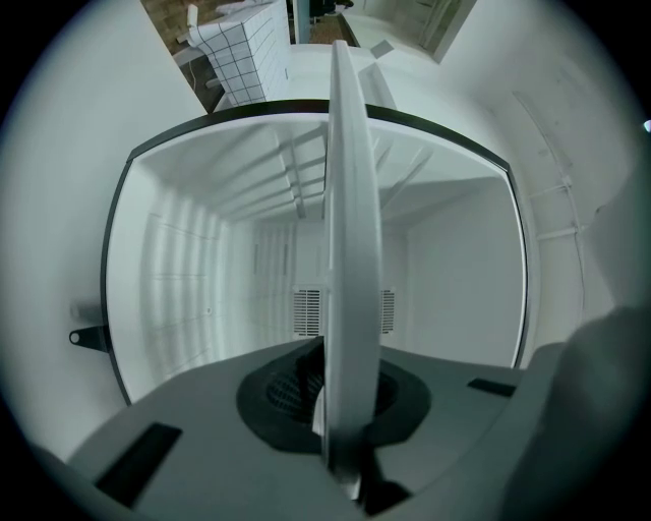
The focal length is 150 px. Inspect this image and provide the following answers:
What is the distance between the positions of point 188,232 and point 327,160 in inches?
8.67

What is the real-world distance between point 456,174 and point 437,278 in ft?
0.532

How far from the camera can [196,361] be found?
185mm

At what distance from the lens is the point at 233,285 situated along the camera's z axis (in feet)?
0.911

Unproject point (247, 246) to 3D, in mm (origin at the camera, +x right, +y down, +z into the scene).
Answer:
(-157, -29, 287)

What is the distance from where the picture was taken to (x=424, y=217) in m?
0.235

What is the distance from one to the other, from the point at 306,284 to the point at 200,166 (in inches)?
9.44

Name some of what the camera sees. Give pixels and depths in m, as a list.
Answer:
- shelf (352, 253): 0.052 m

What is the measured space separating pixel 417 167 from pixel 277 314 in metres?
0.311

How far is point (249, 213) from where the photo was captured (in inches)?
9.68

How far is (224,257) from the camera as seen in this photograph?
276mm

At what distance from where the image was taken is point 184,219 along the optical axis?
0.565 feet

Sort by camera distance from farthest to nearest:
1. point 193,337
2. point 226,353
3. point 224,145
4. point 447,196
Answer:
point 226,353 → point 193,337 → point 447,196 → point 224,145

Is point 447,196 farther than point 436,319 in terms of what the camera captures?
No

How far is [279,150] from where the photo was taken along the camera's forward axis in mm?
115

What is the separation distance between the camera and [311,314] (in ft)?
0.927

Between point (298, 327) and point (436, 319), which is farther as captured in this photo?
point (298, 327)

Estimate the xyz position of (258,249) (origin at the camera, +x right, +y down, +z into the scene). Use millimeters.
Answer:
(-133, -23, 289)
